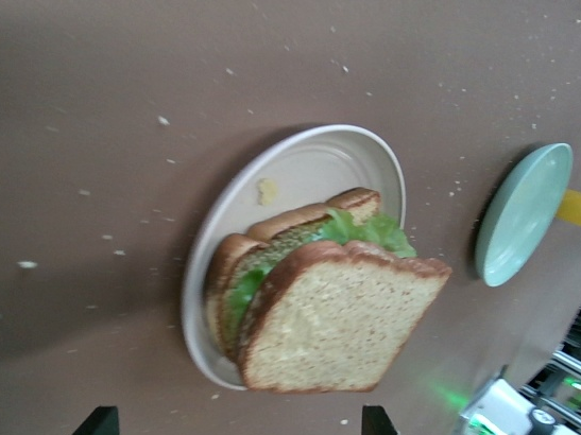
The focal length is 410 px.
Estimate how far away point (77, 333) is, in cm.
22.6
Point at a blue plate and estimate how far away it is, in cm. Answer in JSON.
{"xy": [525, 204], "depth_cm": 56.4}
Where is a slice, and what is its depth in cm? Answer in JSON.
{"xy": [336, 310], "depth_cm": 24.7}
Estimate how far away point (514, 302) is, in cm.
80.0
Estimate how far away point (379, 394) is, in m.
0.549
